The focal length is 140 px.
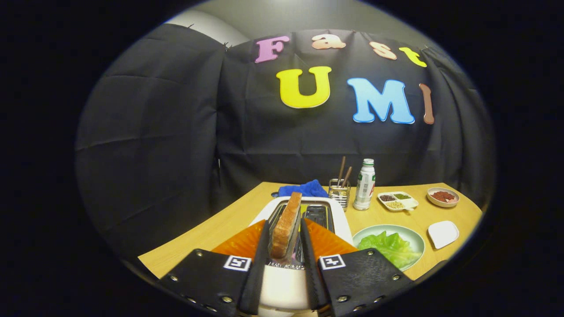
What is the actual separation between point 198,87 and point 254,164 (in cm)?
72.1

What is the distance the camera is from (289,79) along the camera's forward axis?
70.8 cm

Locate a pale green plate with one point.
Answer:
[411, 233]

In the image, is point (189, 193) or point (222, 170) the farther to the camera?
point (222, 170)

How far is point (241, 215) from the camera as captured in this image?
461mm

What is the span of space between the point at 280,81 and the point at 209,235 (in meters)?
0.92

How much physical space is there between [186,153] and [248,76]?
2.285 feet

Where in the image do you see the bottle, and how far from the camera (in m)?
[364, 184], 0.435 m

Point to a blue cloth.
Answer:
(304,188)

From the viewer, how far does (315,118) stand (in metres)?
0.71

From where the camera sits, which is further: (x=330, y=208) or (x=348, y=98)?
(x=348, y=98)

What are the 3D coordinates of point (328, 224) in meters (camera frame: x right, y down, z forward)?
(0.053, 0.088, 0.164)

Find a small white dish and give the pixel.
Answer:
[442, 233]

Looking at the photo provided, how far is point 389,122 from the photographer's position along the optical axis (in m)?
0.58

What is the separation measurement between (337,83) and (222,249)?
0.86 metres

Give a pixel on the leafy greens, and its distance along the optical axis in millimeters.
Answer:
(390, 246), 200 millimeters

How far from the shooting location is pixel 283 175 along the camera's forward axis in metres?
0.83

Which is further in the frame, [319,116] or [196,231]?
[319,116]

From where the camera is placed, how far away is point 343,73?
606 millimetres

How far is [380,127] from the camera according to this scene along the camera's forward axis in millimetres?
603

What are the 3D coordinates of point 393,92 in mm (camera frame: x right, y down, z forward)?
(580, -449, 522)

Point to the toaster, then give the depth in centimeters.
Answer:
(335, 211), 19.2 centimeters

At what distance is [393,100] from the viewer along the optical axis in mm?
534
